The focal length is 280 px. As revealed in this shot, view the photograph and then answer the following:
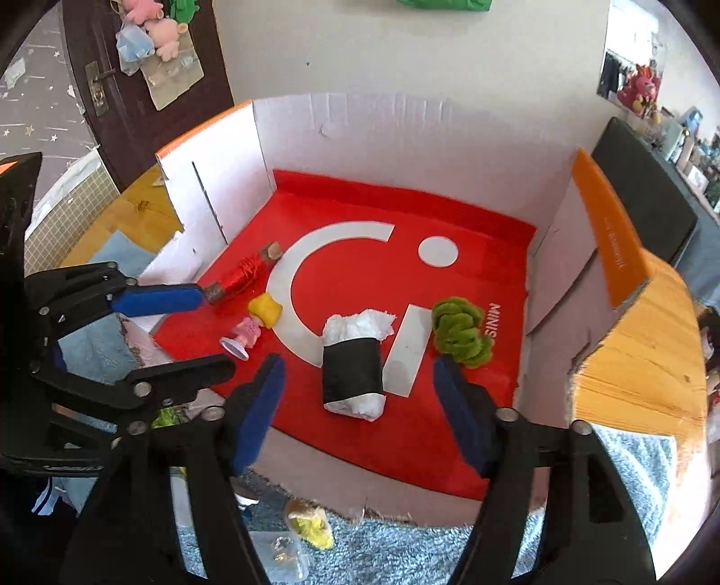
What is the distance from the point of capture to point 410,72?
2.784 feet

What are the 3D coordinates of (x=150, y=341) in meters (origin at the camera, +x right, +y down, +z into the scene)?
(-0.155, 0.041, 0.162)

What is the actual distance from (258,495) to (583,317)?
0.20 meters

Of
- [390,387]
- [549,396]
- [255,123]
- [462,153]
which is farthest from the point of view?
[255,123]

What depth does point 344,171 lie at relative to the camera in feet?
0.77

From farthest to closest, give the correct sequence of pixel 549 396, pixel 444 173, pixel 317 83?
1. pixel 317 83
2. pixel 444 173
3. pixel 549 396

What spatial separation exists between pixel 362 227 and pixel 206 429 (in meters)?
0.20

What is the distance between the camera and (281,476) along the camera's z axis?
9.1cm

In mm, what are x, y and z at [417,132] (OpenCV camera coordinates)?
(45, -116, 183)

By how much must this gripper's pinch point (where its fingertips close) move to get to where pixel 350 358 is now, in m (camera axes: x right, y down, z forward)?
(-0.005, 0.002, 0.018)

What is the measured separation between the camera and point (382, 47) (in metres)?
0.79

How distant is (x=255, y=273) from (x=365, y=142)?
0.14 meters

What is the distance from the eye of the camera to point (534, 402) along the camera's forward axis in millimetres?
124

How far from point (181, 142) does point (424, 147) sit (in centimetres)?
18.5

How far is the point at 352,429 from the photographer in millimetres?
139

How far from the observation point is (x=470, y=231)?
0.22 m

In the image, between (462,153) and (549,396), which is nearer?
(549,396)

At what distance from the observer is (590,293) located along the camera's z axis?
0.10 m

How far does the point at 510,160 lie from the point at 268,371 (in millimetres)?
200

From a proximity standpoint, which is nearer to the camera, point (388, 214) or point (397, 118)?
point (397, 118)

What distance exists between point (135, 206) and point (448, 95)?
1100mm

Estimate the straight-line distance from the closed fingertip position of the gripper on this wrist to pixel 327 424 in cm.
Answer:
4.6

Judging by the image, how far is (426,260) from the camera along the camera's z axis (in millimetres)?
212

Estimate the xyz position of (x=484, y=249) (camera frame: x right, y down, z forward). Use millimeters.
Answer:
(105, -31, 212)

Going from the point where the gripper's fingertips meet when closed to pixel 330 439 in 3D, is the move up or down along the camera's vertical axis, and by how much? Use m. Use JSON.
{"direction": "down", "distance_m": 0.048}

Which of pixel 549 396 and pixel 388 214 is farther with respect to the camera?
pixel 388 214

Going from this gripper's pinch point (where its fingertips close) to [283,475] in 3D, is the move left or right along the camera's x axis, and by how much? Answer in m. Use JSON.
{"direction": "left", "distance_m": 0.032}
